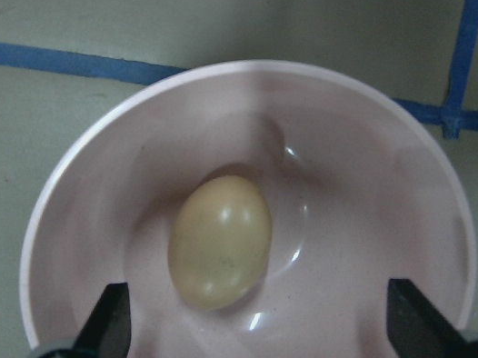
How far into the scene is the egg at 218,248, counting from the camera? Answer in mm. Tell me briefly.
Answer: The depth of the egg at 218,248 is 162 mm.
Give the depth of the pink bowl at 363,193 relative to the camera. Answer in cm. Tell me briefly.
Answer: The pink bowl at 363,193 lies at roughly 17.4 cm from the camera.
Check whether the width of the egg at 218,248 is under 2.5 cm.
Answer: No.
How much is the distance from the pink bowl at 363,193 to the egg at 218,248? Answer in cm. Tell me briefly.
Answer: The pink bowl at 363,193 and the egg at 218,248 are 6.4 cm apart.
